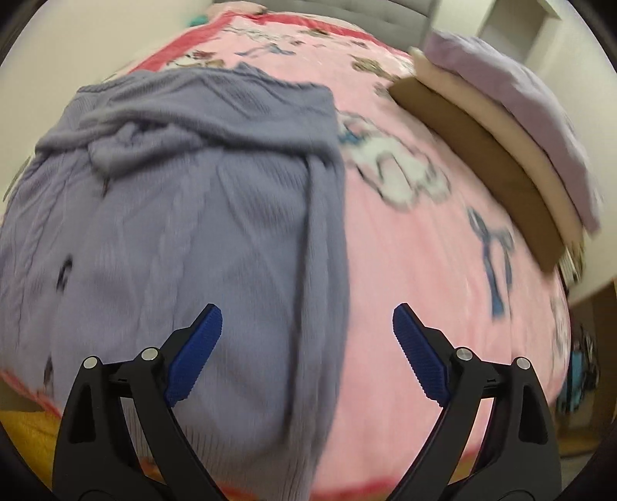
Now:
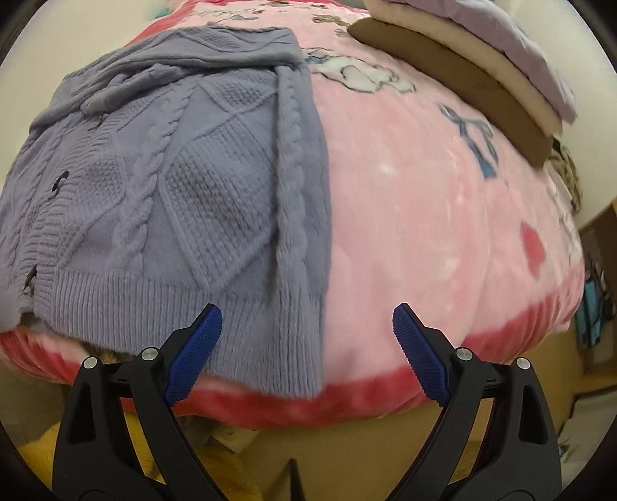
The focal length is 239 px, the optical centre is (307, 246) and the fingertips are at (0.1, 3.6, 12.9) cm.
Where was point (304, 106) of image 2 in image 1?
[334, 238]
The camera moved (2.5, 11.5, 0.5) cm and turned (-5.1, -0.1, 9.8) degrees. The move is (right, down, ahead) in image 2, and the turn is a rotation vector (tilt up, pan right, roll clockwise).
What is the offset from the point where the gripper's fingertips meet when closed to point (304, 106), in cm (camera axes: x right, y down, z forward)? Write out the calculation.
In image 1: (334, 238)
Lens distortion: too large to triangulate
Estimated depth ≈ 20.9 cm
Right of the camera ≈ -0.3 cm
Down from the camera ≈ -14.0 cm
From the fingertips = (right, down, depth) − fingertips = (-0.3, -14.0, 20.9) − (0.1, 3.6, 12.9) = (-0.4, -17.6, 8.0) cm
Would the fingertips close on that exact spot? no
